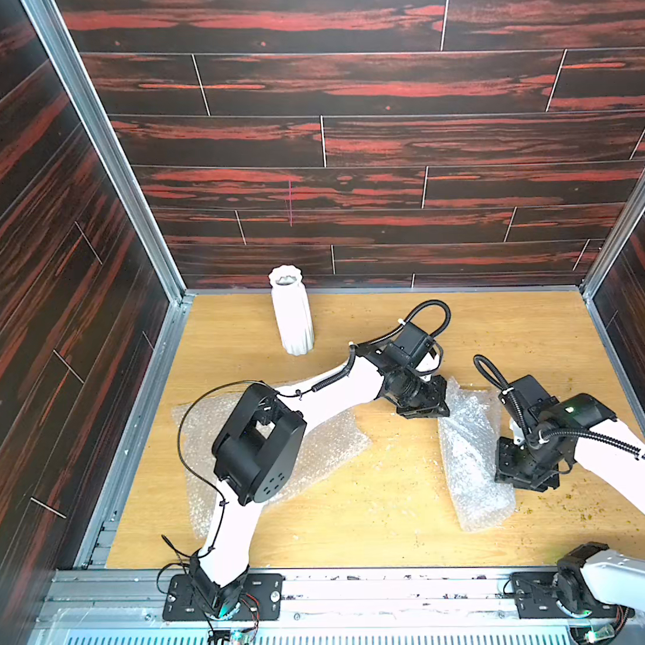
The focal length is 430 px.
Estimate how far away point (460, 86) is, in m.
0.822
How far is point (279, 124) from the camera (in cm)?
87.8
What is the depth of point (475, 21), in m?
0.740
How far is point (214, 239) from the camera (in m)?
1.113
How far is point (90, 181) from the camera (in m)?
0.880
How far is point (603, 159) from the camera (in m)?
0.960
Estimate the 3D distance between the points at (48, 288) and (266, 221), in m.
0.478
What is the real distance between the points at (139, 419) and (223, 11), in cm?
85.9
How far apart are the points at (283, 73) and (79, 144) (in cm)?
42.8
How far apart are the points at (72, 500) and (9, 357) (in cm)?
32.2
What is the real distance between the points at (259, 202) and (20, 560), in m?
0.809
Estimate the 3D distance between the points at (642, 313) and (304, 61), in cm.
92.9
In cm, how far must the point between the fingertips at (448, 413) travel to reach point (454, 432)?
5.4
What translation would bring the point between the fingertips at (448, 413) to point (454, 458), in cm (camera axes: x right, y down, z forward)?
-0.1, 7.4, -5.9
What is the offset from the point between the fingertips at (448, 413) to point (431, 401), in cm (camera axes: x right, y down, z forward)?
-4.8, -4.0, -8.4
